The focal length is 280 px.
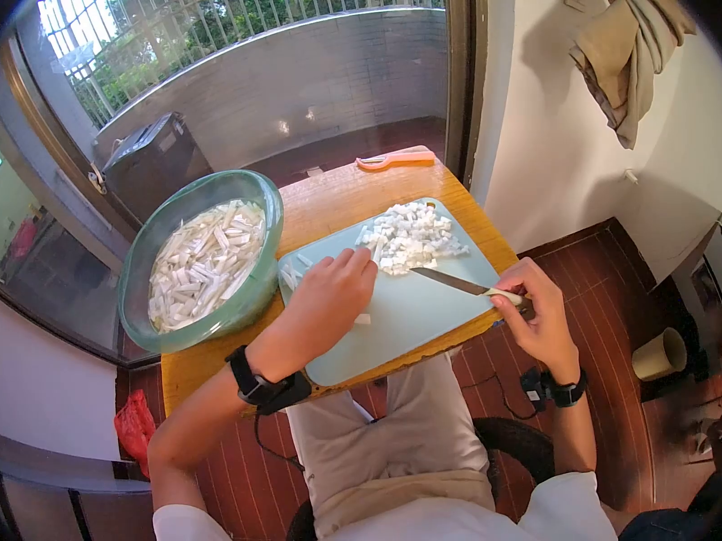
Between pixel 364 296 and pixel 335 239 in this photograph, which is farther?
pixel 335 239

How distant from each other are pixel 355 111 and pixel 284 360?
80.87 inches

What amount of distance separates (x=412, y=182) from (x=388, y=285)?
21.9 cm

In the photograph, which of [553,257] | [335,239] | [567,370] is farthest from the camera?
[553,257]

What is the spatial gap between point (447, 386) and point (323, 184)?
1.578 feet

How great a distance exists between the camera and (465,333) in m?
0.33

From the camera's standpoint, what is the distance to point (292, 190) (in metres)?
0.52

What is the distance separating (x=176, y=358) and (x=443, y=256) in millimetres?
448

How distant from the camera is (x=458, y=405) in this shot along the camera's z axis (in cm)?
49.9

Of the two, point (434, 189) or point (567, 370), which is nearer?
point (567, 370)

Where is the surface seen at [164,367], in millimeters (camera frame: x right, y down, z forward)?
(-325, 159, 355)

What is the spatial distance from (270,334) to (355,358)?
13.1cm

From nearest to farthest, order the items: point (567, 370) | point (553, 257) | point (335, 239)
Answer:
point (567, 370)
point (335, 239)
point (553, 257)

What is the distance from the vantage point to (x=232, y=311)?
0.989 feet

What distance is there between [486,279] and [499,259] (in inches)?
1.88

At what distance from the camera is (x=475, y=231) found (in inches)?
16.09

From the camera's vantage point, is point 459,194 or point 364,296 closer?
point 364,296

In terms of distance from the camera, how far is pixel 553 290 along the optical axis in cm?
25.2

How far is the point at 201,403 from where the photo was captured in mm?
250

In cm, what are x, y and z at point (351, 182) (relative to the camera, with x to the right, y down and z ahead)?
(-1.8, -16.5, 50.7)

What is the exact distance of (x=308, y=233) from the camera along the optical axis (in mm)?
452

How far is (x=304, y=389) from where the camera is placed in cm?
30.2

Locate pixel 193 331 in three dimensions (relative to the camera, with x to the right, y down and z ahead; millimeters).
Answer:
(-195, 70, 276)
